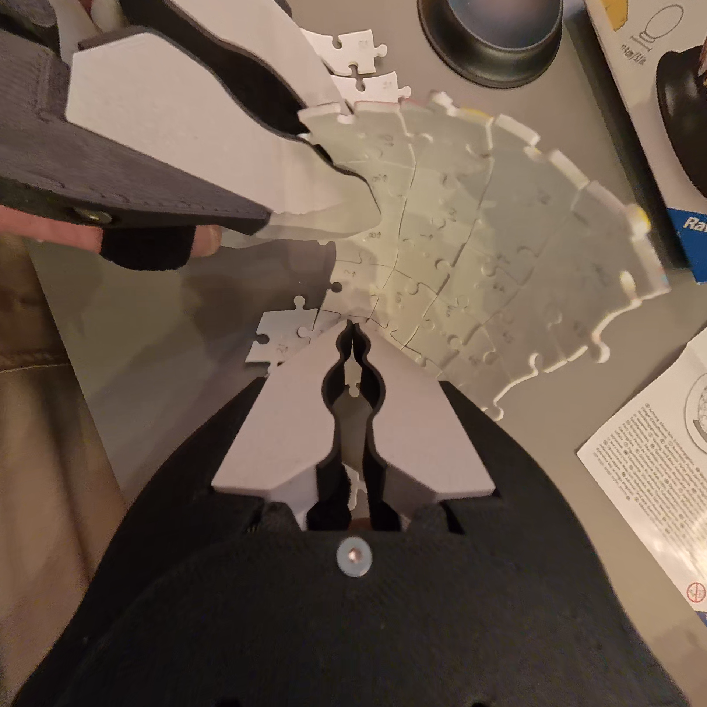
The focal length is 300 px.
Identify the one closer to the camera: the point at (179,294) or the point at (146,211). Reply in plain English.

Comparing the point at (179,294) and the point at (146,211), the smaller distance from the camera belongs to the point at (146,211).

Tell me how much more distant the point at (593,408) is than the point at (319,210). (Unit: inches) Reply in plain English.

Compared with the point at (319,210), the point at (593,408) is farther from the lens by 3.3 inches.

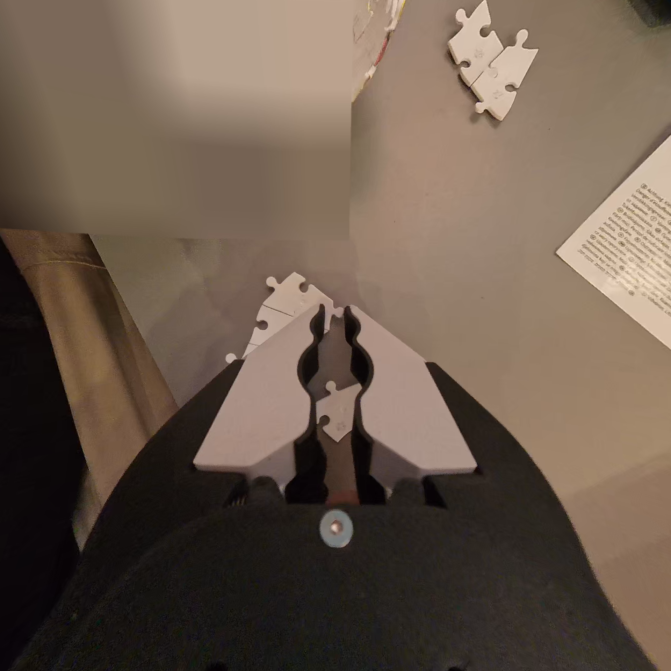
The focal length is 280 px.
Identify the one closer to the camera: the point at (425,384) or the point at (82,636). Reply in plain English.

Comparing the point at (425,384) and the point at (82,636), the smaller distance from the camera belongs to the point at (82,636).

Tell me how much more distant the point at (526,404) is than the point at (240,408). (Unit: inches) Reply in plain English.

Compared with the point at (240,408), the point at (526,404) is farther from the lens by 2.8 inches.

